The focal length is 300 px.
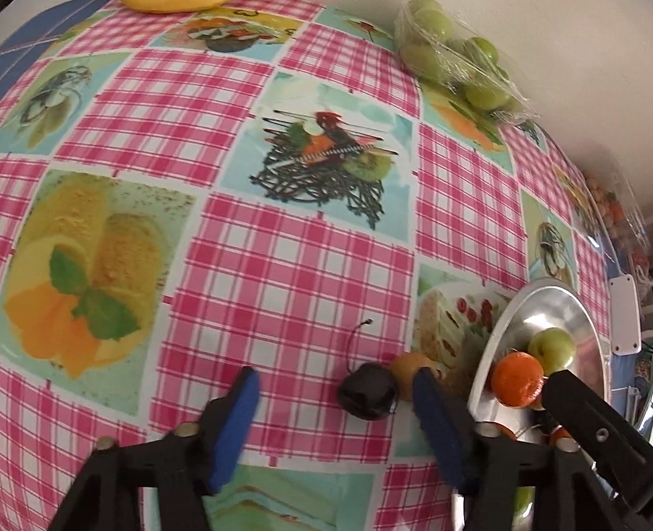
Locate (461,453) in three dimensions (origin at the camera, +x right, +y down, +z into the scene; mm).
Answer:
(37, 50, 62)

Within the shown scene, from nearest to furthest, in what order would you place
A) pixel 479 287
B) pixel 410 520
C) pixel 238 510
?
pixel 238 510 → pixel 410 520 → pixel 479 287

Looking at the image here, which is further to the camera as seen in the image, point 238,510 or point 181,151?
point 181,151

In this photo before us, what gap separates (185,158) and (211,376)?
4.71 inches

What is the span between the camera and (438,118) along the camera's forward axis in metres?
0.234

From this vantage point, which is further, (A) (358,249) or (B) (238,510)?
(A) (358,249)

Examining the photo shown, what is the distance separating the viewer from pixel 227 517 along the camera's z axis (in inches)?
3.78

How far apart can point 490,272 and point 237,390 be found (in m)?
0.190

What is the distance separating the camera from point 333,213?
166mm

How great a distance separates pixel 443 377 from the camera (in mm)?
157

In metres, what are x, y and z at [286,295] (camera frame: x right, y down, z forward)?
(-0.020, 0.015, 0.143)

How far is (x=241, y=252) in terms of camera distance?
0.143 m

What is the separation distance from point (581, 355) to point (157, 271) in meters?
0.348

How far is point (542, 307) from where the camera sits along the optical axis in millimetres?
186

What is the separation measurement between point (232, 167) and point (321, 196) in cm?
5.4

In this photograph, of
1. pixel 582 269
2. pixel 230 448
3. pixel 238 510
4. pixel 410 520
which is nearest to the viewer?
pixel 230 448

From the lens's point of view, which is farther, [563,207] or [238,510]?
[563,207]

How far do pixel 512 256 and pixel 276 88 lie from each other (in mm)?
227

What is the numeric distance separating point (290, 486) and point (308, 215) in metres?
0.142

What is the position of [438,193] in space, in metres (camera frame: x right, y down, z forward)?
(0.081, -0.054, 0.200)

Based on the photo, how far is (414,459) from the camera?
13.5cm

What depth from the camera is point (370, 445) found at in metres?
0.131

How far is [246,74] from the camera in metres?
0.182
